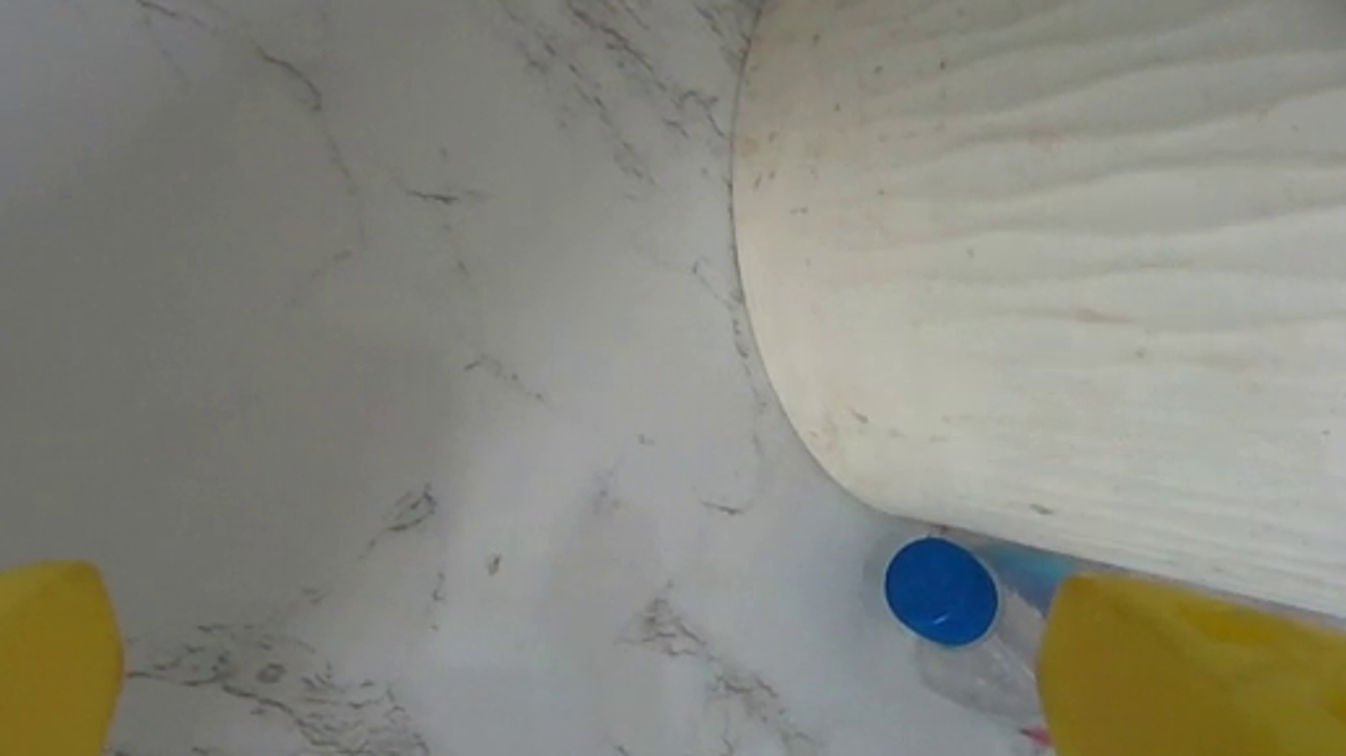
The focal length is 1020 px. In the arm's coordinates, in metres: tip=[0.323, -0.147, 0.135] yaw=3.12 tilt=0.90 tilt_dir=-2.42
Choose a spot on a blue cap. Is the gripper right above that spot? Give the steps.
Blue cap: at (939, 588)
Where the gripper would land: (124, 486)
Gap right in the image ≈ 0.234 m
Gap up in the image ≈ -0.047 m
Image right, in the arm's axes = (cos(yaw), sin(yaw)) = (cos(3.12), sin(3.12)) = (-1.000, 0.022)
Image up, in the arm's axes = (-sin(yaw), cos(yaw)) = (-0.022, -1.000)
Move = gap right * image right + gap up * image up = 0.234 * (-1.000, 0.022) + (-0.047) * (-0.022, -1.000) = (-0.233, 0.052) m
New position = tip + move = (0.323, -0.147) + (-0.233, 0.052) = (0.090, -0.095) m
Distance to move = sqrt((-0.233)^2 + 0.052^2) = 0.239 m
Lined up (within 0.02 m)? 0.239 >= 0.02, so no
